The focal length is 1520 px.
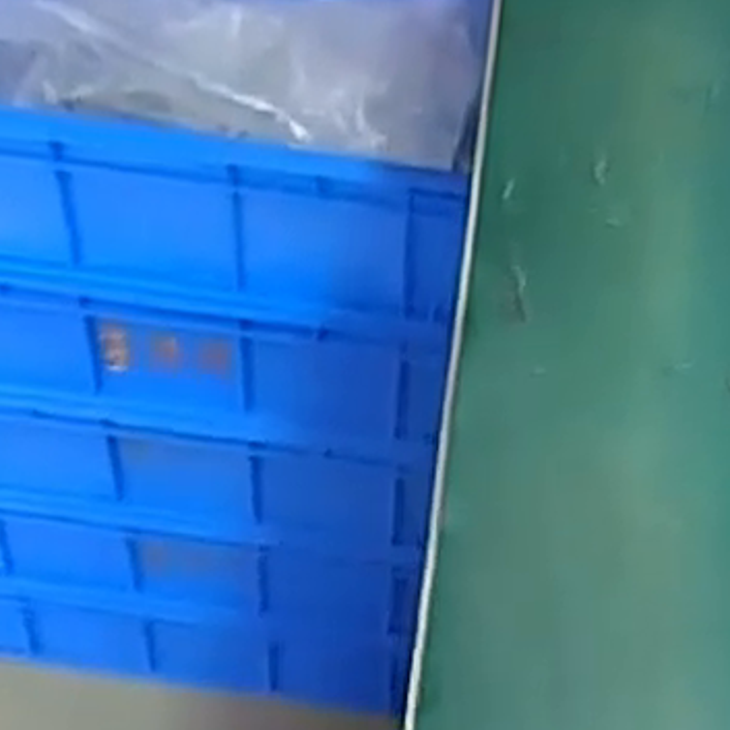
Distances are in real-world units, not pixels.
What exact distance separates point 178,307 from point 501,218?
1.561 ft

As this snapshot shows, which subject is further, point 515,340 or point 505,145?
point 505,145

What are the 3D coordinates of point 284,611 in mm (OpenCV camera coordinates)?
(-56, 172, 1051)

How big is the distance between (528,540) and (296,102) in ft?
1.827

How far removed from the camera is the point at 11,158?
0.811 meters

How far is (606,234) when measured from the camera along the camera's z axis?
40.9 centimetres

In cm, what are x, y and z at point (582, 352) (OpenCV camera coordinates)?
(5.5, -0.3, 38.3)

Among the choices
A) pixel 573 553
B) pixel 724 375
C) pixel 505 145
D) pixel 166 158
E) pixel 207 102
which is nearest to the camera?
pixel 573 553

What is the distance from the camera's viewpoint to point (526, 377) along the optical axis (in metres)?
0.380

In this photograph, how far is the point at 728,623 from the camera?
32.9cm

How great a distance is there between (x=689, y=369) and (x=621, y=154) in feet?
0.262

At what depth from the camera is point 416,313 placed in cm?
83.5

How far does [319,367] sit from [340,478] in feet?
0.294

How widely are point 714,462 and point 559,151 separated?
110 mm

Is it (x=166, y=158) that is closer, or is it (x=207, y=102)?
(x=166, y=158)

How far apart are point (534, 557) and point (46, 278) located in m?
0.578

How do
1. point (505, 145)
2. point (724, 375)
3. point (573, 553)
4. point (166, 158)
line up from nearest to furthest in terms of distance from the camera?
point (573, 553), point (724, 375), point (505, 145), point (166, 158)

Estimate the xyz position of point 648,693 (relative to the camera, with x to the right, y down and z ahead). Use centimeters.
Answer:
(6.1, 7.0, 31.6)

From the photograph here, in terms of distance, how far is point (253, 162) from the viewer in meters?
0.776

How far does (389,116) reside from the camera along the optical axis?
0.871 meters

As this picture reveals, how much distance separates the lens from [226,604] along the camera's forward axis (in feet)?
3.587

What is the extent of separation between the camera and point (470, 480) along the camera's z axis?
0.362m
